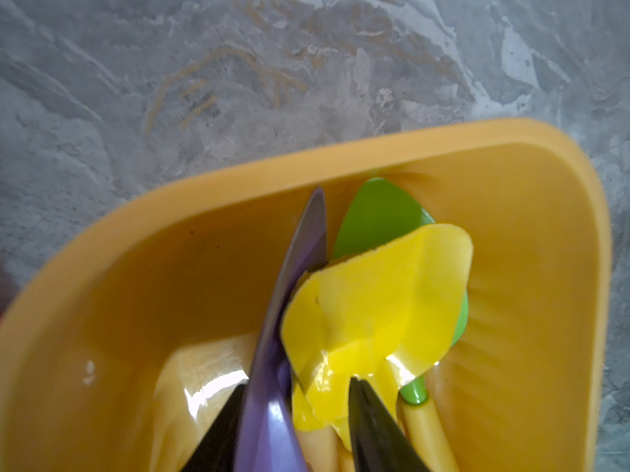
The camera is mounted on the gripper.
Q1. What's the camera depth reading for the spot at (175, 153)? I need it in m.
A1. Around 0.10 meters.

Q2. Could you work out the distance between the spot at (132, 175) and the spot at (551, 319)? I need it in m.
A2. Around 0.16 meters.

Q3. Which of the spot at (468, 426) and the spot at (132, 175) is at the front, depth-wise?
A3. The spot at (132, 175).

